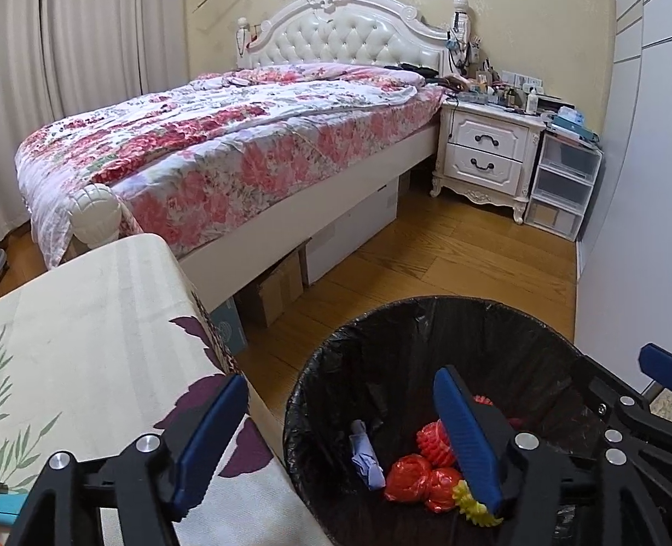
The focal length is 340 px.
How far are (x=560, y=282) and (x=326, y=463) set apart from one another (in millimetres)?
1370

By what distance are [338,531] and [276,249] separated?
2.558 feet

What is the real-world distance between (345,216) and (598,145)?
1.432 m

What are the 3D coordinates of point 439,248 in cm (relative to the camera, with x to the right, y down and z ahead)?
(44.4, -10.8, 140.2)

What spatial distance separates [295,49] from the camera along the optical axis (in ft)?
6.885

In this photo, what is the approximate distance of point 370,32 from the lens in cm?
176.3

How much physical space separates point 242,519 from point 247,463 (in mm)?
28

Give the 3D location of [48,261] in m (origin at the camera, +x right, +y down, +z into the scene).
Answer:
(-0.519, -0.029, 0.442)

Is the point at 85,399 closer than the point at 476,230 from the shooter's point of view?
Yes

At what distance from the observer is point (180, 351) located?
18.5 cm

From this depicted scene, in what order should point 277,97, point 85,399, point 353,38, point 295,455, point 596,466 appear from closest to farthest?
point 596,466
point 85,399
point 295,455
point 277,97
point 353,38

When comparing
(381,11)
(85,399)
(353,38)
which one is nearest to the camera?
(85,399)

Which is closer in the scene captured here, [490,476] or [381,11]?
[490,476]

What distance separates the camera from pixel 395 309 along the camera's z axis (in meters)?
0.309

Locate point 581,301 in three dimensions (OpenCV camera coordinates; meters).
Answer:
(0.939, 0.097, 1.033)

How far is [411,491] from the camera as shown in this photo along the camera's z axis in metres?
0.243

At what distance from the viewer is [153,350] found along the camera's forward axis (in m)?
0.183

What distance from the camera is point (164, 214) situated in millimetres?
565

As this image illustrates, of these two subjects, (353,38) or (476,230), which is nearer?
(476,230)

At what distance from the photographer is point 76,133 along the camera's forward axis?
3.528ft

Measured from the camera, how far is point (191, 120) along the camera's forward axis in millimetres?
703

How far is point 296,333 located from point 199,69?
9.743 feet

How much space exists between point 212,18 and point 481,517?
364.3 centimetres
